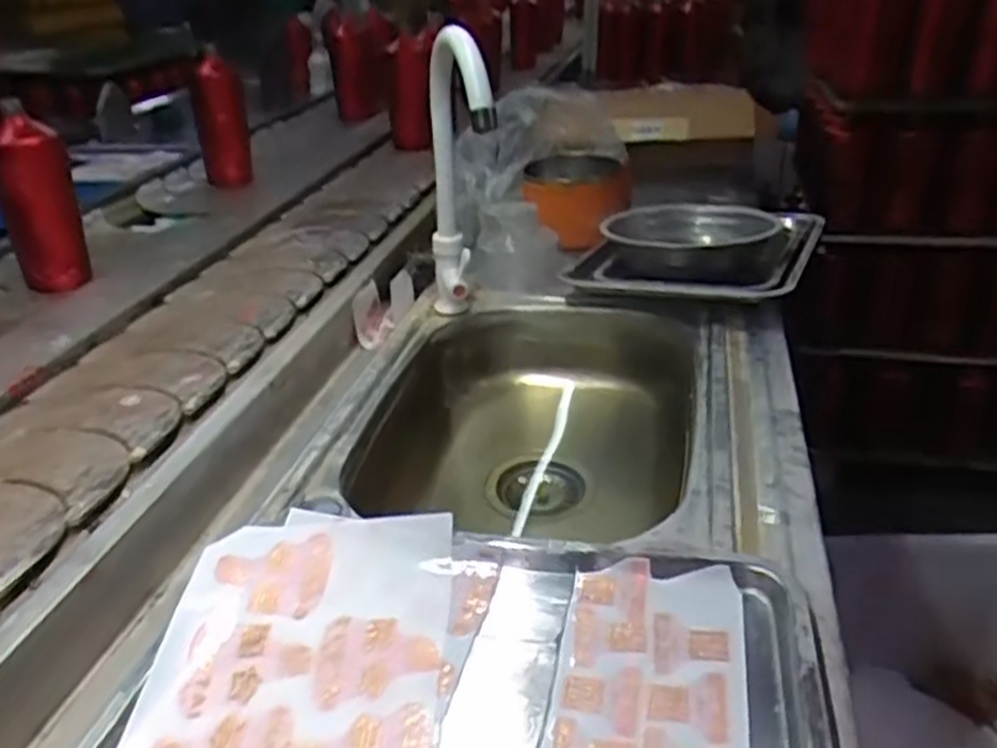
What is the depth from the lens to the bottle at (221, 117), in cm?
129.3
